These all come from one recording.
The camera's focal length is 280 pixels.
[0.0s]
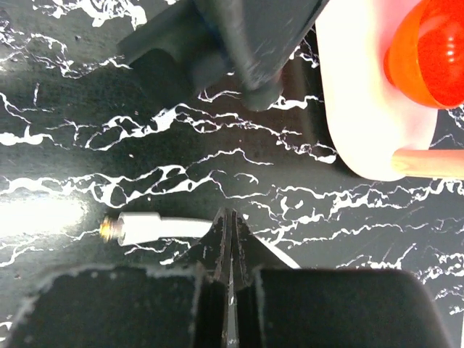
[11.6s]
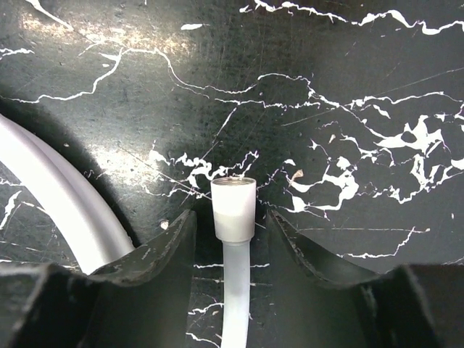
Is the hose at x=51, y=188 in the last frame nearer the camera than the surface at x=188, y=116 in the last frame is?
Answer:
Yes.
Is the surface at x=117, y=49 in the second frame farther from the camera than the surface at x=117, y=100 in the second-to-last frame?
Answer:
No.
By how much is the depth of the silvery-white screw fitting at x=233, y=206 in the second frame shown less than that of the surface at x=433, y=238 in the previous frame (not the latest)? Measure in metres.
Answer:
0.298m.
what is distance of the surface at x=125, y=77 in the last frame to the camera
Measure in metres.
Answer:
0.140m.
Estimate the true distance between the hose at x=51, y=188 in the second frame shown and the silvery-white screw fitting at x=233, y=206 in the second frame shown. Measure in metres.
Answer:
0.081m.
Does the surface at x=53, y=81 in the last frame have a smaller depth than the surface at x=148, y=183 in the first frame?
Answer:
Yes.
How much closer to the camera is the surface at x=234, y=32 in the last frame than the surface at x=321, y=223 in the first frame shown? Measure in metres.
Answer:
0.189m.
